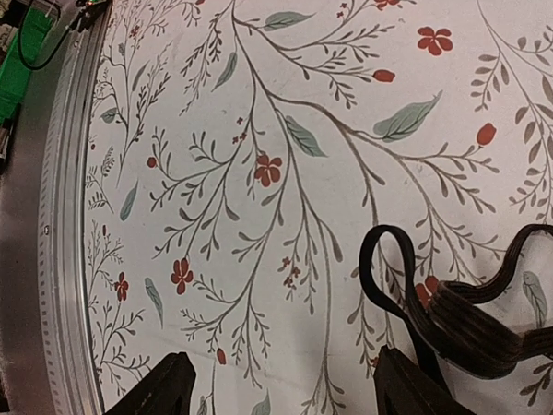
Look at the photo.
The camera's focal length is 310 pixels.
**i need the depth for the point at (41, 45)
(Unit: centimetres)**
58.4

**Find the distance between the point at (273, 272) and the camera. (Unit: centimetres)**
13.3

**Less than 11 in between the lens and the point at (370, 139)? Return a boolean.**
true

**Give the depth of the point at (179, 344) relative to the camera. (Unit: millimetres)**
155

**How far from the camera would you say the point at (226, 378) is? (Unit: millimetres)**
136

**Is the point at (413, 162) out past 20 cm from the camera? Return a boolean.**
false

